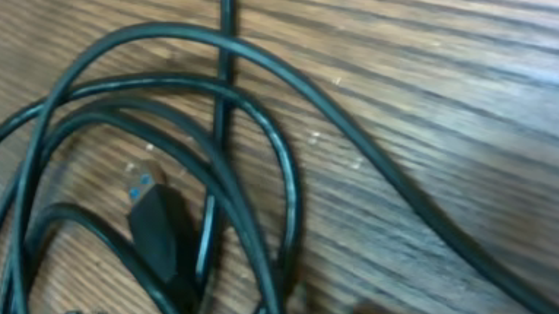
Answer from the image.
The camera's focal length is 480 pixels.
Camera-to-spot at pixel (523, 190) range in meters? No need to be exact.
Estimated at 0.10 meters.
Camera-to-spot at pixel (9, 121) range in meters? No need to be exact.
Estimated at 0.16 meters.
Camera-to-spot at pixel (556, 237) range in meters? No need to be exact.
Estimated at 0.10 meters.
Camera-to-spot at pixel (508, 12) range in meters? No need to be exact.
Estimated at 0.11 meters.
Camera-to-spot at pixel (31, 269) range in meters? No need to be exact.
Estimated at 0.16 meters.
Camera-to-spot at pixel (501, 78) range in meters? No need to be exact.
Estimated at 0.11 meters.
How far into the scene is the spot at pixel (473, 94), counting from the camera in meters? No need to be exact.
0.11 meters from the camera.
